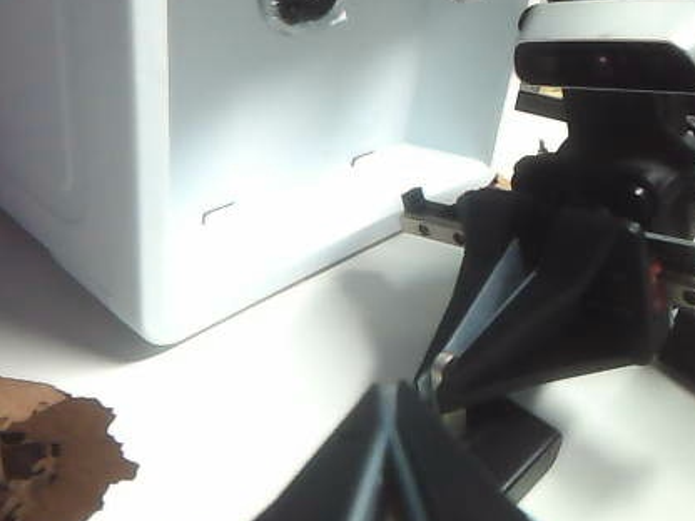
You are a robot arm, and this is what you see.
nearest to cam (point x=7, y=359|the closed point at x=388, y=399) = The closed point at x=388, y=399
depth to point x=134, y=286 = 30.9 cm
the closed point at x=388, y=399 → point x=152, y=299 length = 23.7 cm
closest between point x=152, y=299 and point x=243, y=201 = Point x=152, y=299
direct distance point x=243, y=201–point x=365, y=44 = 10.0 cm
